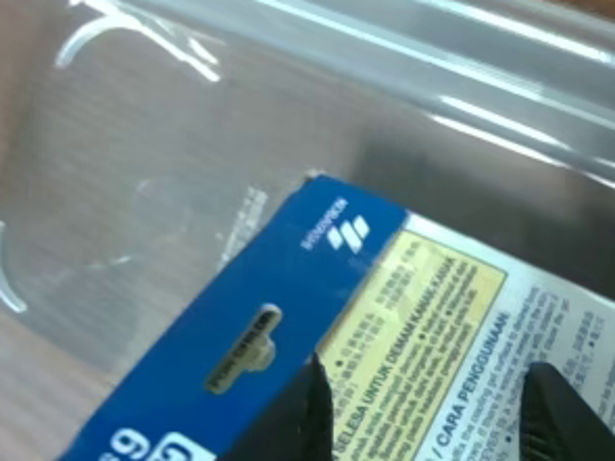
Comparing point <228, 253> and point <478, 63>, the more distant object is point <228, 253>.
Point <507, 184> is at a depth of 17.8 centimetres.
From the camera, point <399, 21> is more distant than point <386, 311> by 4.7 centimetres.
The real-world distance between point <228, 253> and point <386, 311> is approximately 7.8 centimetres.
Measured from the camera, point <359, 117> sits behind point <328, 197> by 3.4 centimetres.
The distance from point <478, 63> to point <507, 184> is 3.5 centimetres.
